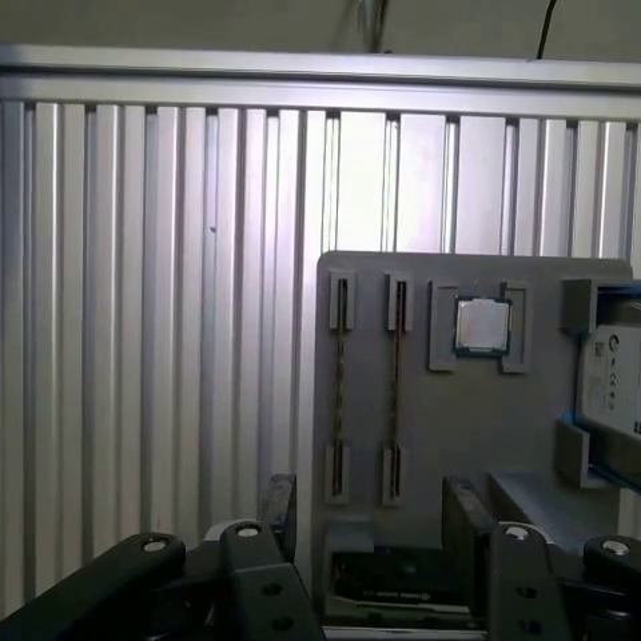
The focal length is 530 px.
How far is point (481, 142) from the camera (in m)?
0.344
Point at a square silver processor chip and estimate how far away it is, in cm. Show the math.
Pixel: (481, 317)
Endpoints: (481, 354), (484, 298)
Apparent size = sqrt((484 - 481)^2 + (354 - 298)^2) = 56 px
Actual size: about 3.5 cm
Depth = focal length * actual size / apparent size = 530 * 3.5 / 56 = 33.1 cm
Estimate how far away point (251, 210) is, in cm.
34.6
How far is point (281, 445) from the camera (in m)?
0.354
